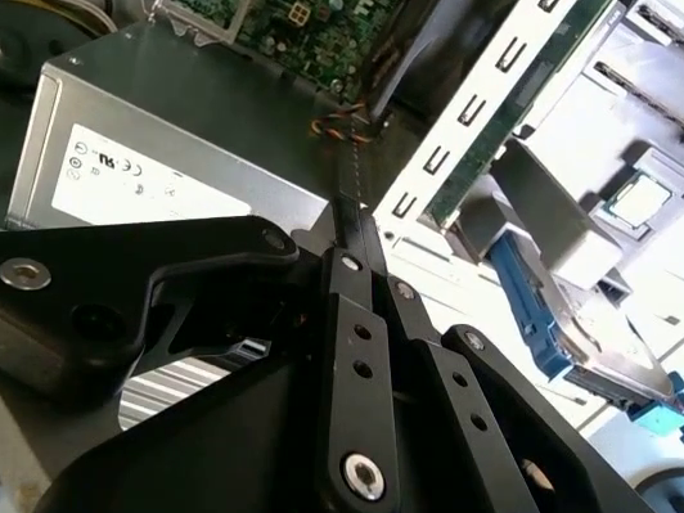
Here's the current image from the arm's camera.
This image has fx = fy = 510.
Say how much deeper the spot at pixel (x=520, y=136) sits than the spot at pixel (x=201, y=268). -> 7.9 inches
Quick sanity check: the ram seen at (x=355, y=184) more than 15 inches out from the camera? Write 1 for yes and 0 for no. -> 0
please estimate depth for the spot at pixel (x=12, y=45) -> 12.6 inches
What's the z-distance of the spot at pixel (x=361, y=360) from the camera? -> 3.3 inches
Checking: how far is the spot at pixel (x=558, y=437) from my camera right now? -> 3.7 inches
